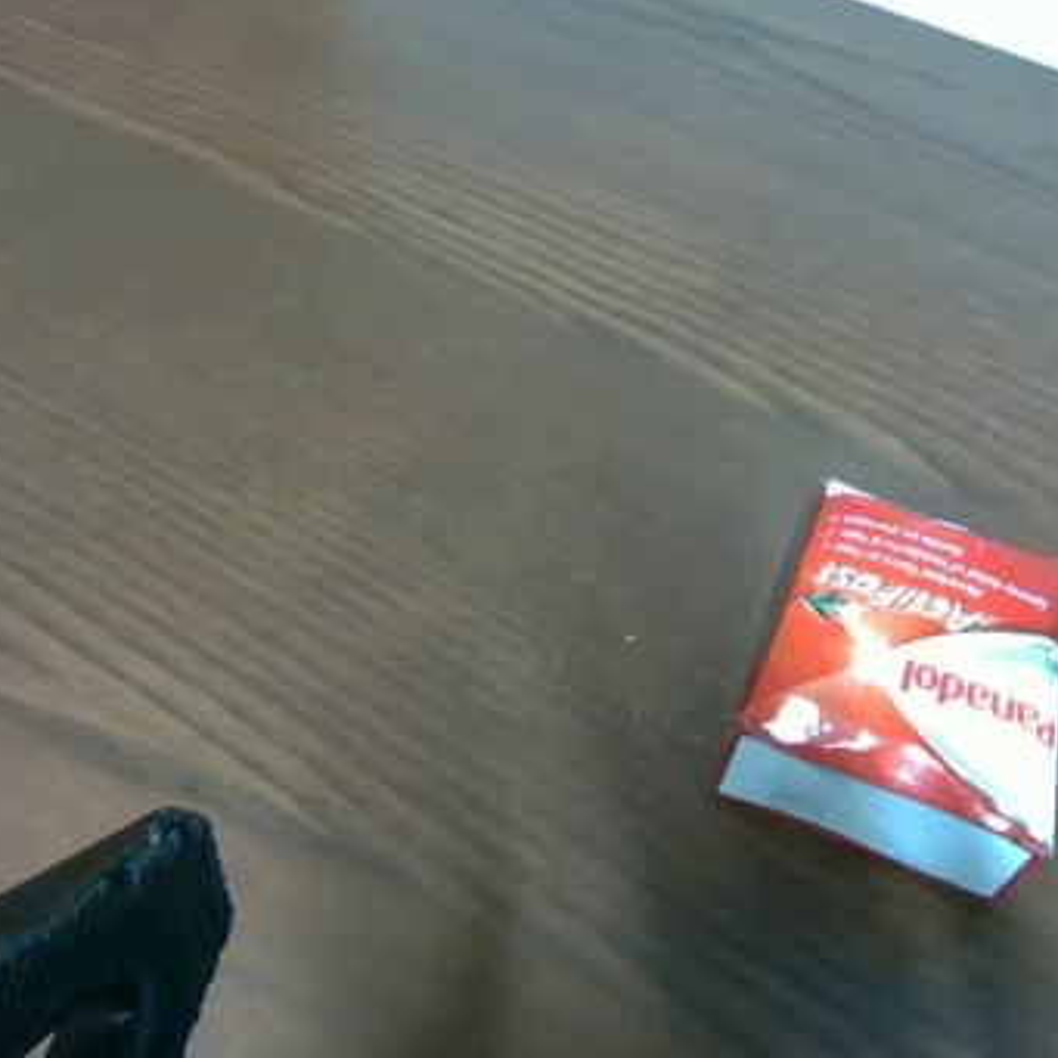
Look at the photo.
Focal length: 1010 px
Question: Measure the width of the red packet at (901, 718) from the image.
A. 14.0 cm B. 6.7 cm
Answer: B

